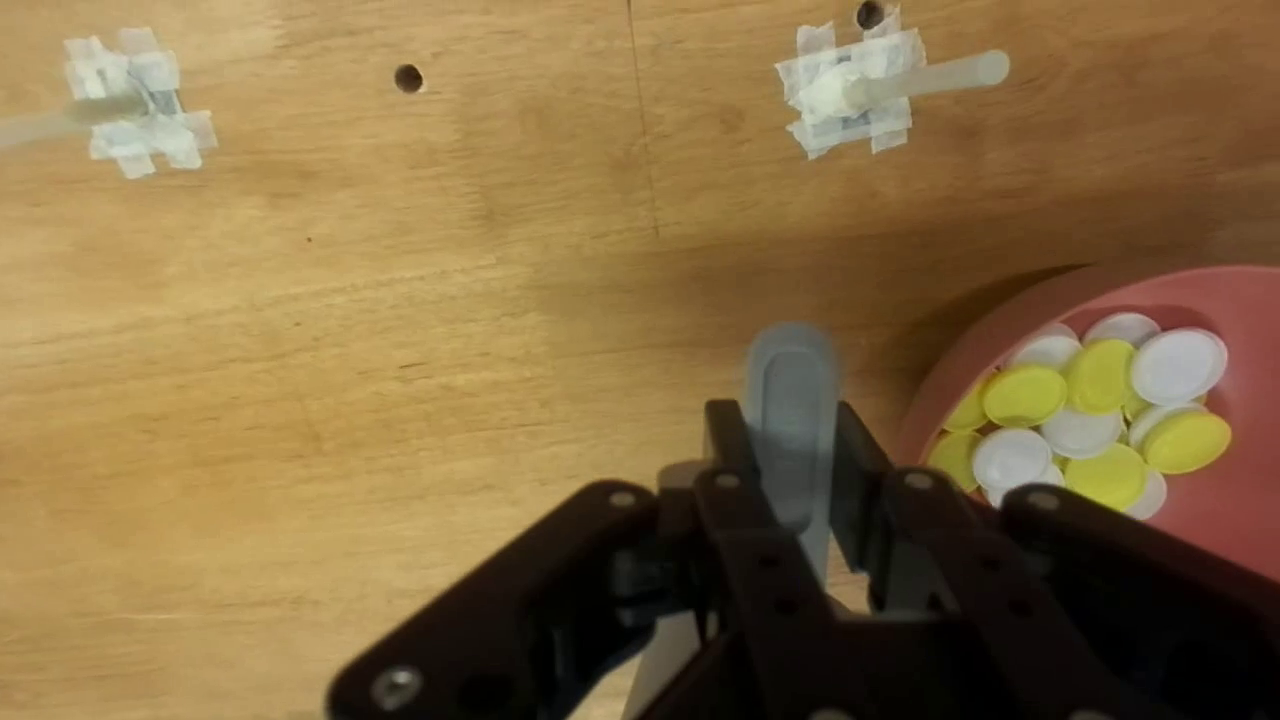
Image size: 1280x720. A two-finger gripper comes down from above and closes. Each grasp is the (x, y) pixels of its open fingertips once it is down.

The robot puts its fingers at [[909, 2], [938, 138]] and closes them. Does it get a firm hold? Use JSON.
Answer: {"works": true}

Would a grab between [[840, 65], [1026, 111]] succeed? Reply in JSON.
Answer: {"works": true}

